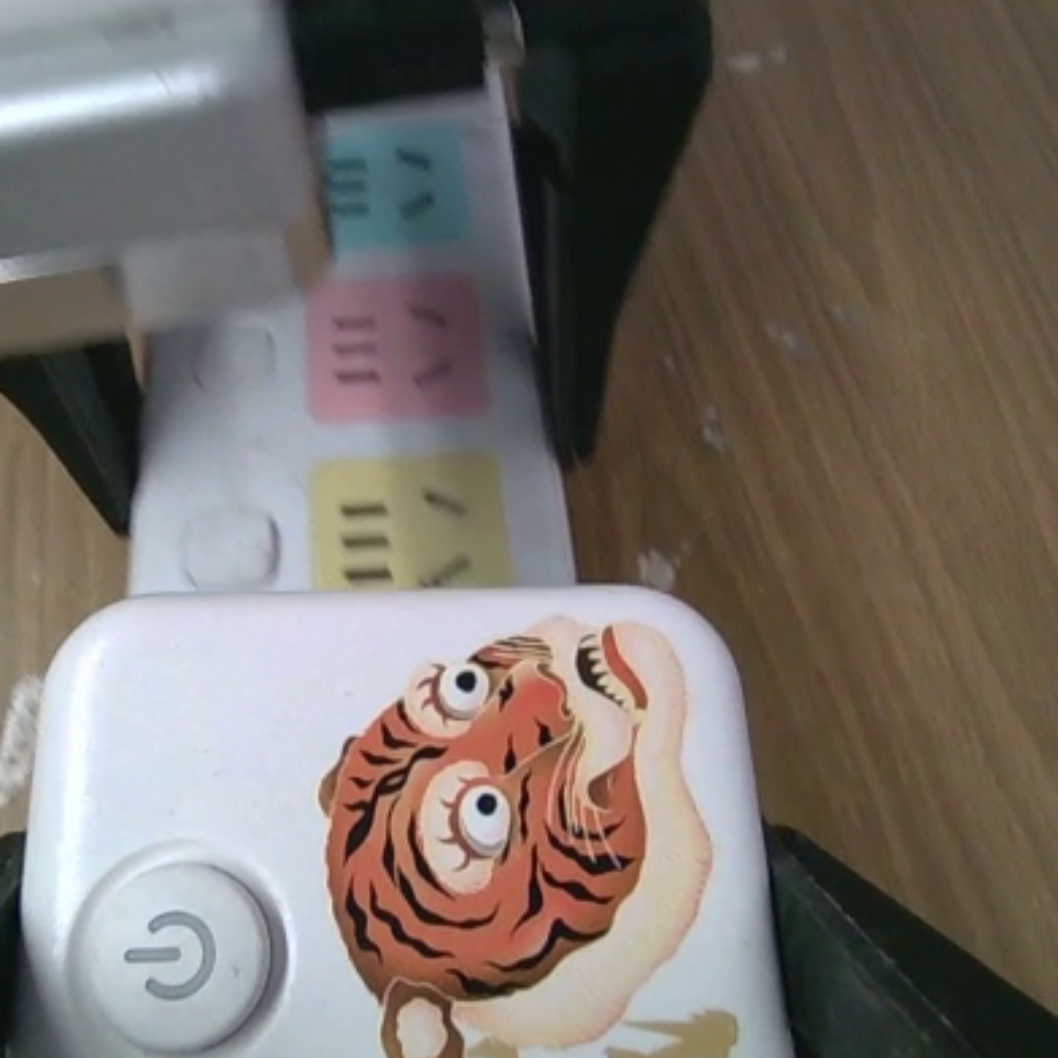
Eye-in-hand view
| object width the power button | 1.4 cm |
